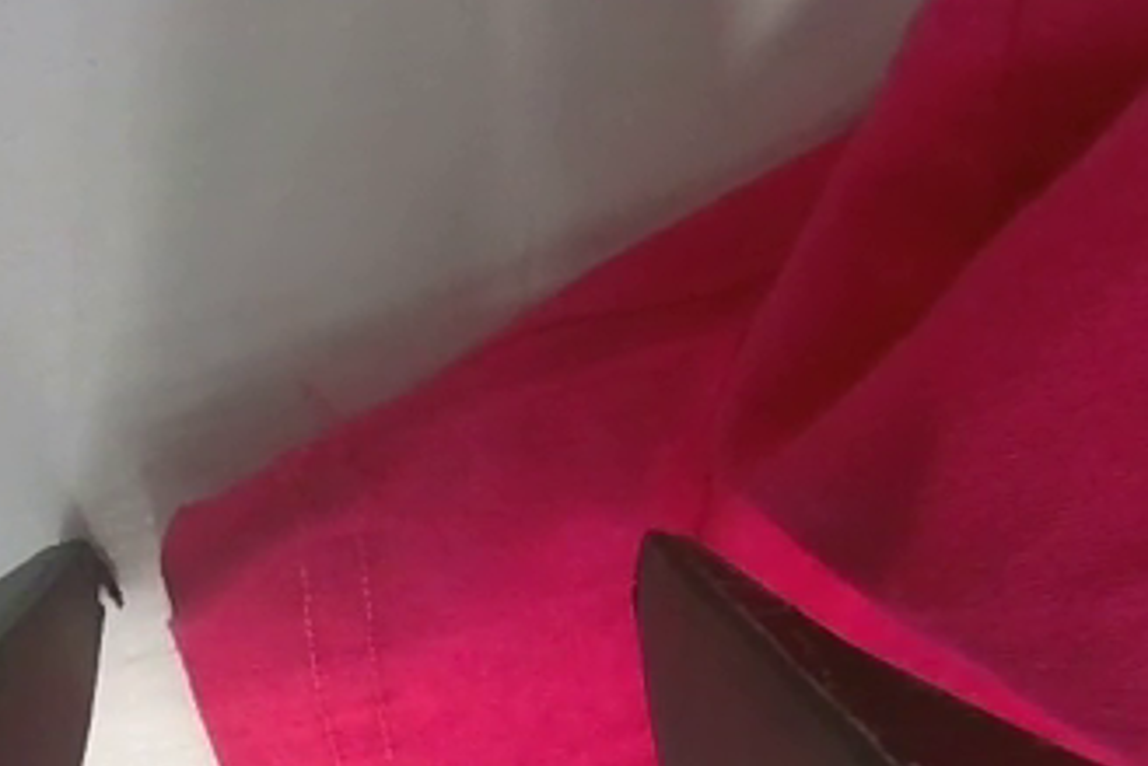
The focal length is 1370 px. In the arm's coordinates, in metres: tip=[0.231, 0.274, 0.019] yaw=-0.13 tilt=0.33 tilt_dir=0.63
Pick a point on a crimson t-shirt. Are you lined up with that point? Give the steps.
Crimson t-shirt: at (1142, 396)
Going straight down, the gripper lands at: (351, 541)
Offset right in the image: about 0.056 m
Offset up in the image: about 0.040 m
Image right, in the arm's axes = (cos(yaw), sin(yaw)) = (cos(-0.13), sin(-0.13)) = (0.992, -0.130)
Image up, in the arm's axes = (-sin(yaw), cos(yaw)) = (0.130, 0.992)
Move = offset right * image right + offset up * image up = 0.056 * (0.992, -0.130) + 0.040 * (0.130, 0.992) = (0.061, 0.032) m
New position = tip + move = (0.231, 0.274) + (0.061, 0.032) = (0.292, 0.306) m
Distance to move = sqrt(0.061^2 + 0.032^2) = 0.069 m
Lined up (within 0.02 m)? 0.069 >= 0.02, so no
